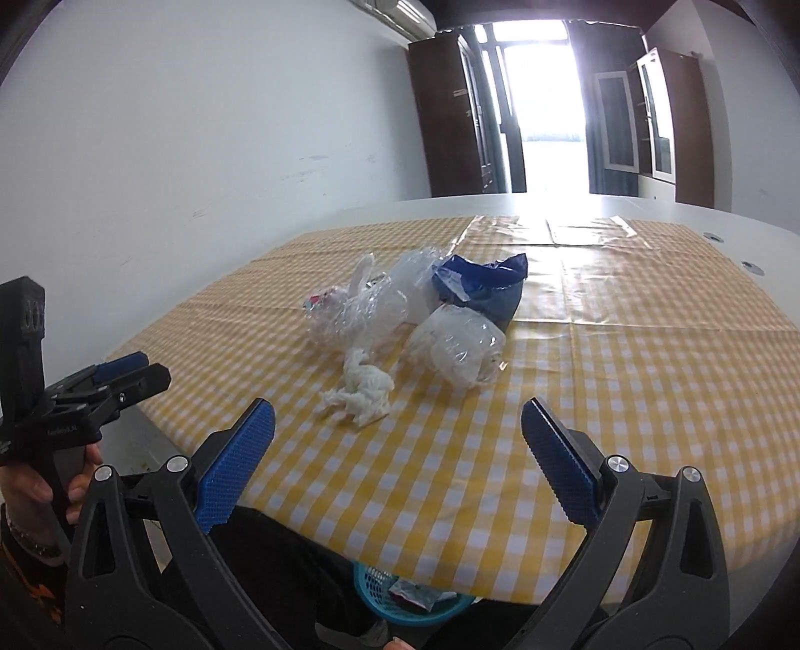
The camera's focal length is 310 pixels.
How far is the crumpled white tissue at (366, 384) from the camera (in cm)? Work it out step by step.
Real size ≈ 4.6 cm
Endpoints: (348, 416), (377, 367)
Size in the image = sqrt((377 - 348)^2 + (416 - 367)^2) = 57 px
Distance from the camera = focal length * real size / size in the image = 310 * 4.6 / 57 = 25.0 cm
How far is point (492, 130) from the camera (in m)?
2.736
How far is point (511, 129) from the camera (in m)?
2.813
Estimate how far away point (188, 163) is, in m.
0.673
